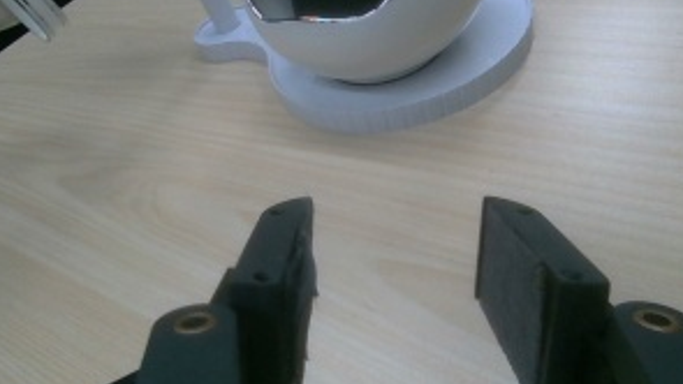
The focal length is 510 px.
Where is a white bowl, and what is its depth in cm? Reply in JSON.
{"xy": [364, 45], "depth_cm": 23.5}
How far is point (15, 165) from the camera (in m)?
0.366
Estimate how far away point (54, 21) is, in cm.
28.8
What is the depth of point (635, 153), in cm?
22.0
